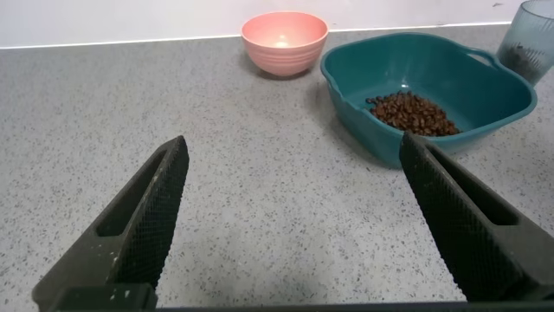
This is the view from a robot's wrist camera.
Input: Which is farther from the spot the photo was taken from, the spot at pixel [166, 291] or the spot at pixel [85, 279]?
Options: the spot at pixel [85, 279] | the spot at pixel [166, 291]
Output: the spot at pixel [166, 291]
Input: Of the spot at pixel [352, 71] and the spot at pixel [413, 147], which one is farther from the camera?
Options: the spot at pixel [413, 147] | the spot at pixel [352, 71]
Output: the spot at pixel [352, 71]
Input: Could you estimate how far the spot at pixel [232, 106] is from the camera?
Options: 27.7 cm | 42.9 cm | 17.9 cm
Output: 42.9 cm
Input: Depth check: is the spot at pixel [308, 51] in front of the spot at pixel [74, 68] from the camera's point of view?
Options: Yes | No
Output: Yes
